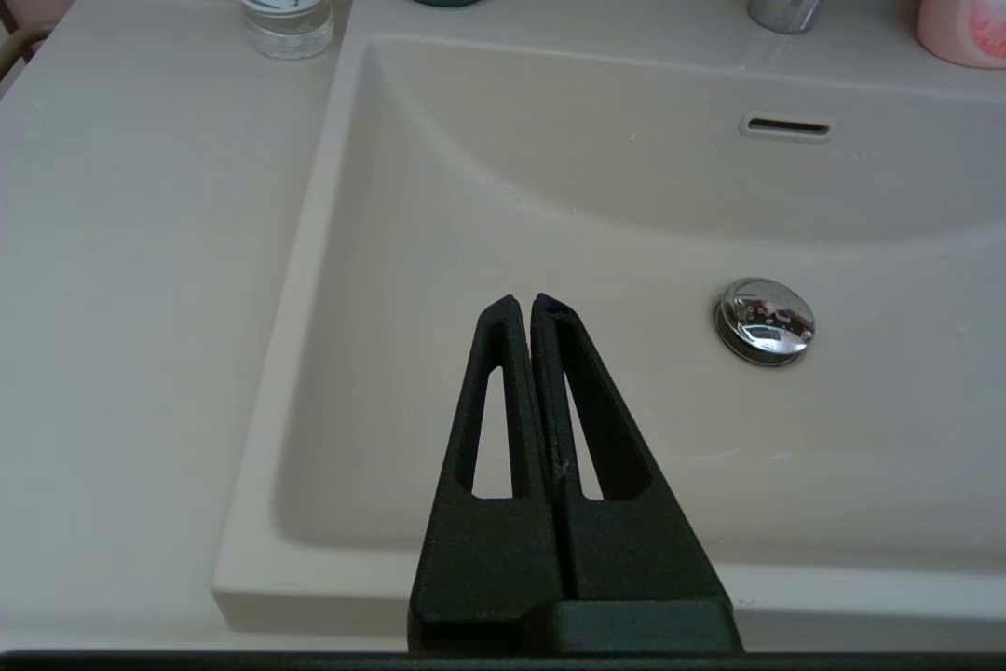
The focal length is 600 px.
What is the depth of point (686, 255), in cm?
46.7
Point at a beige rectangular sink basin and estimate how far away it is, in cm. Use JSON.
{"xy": [539, 164], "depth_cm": 43.7}
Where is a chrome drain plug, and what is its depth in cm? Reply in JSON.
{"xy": [763, 313], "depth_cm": 42.6}
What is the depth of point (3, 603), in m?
0.24
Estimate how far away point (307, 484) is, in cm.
24.3
